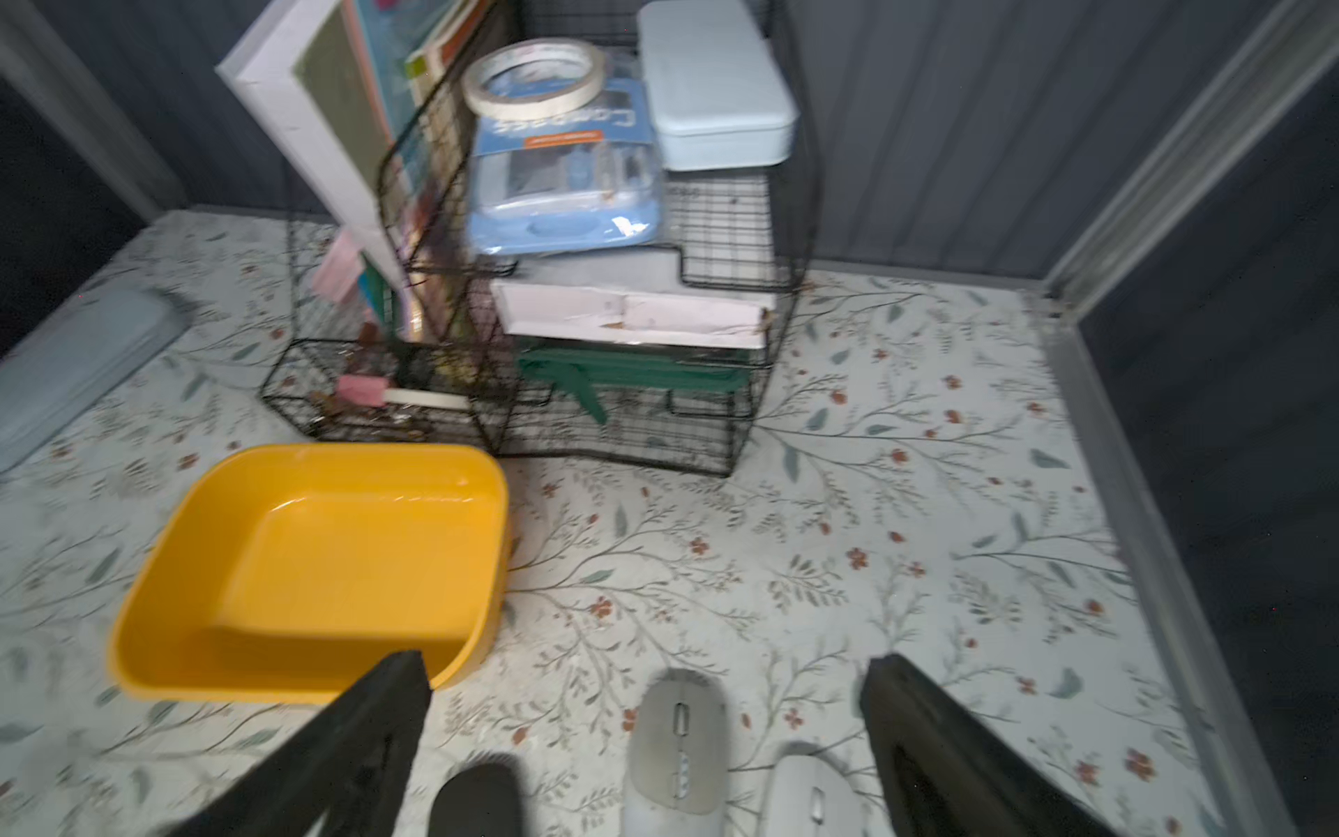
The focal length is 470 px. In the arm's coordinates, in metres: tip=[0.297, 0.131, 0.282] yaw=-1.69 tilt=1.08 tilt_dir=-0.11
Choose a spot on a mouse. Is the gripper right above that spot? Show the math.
Mouse: pixel (676, 748)
Where the gripper would land: (661, 739)
Gap right in the image ~ 0.011 m
Gap up in the image ~ -0.004 m
Image right, in the arm's axes = (cos(yaw), sin(yaw)) = (cos(-1.69), sin(-1.69)) = (-0.119, -0.993)
Image up, in the arm's axes = (-sin(yaw), cos(yaw)) = (0.993, -0.119)
Move = gap right * image right + gap up * image up = 0.011 * (-0.119, -0.993) + (-0.004) * (0.993, -0.119) = (-0.005, -0.010) m
Goal = tip + move = (0.297, 0.131) + (-0.005, -0.010) = (0.292, 0.121) m
Distance to move = sqrt((-0.005)**2 + (-0.010)**2) = 0.011 m
Lined up (within 0.02 m)? 0.011 < 0.02, so yes
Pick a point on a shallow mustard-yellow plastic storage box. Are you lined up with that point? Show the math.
Shallow mustard-yellow plastic storage box: pixel (328, 556)
Where the gripper would land: (661, 739)
Gap right in the image ~ -0.274 m
Gap up in the image ~ 0.116 m
Image right, in the arm's axes = (cos(yaw), sin(yaw)) = (cos(-1.69), sin(-1.69)) = (-0.119, -0.993)
Image up, in the arm's axes = (-sin(yaw), cos(yaw)) = (0.993, -0.119)
Move = gap right * image right + gap up * image up = -0.274 * (-0.119, -0.993) + 0.116 * (0.993, -0.119) = (0.148, 0.258) m
Goal = tip + move = (0.297, 0.131) + (0.148, 0.258) = (0.445, 0.389) m
Distance to move = sqrt(0.148**2 + 0.258**2) = 0.297 m
Lined up (within 0.02 m)? 0.297 >= 0.02, so no
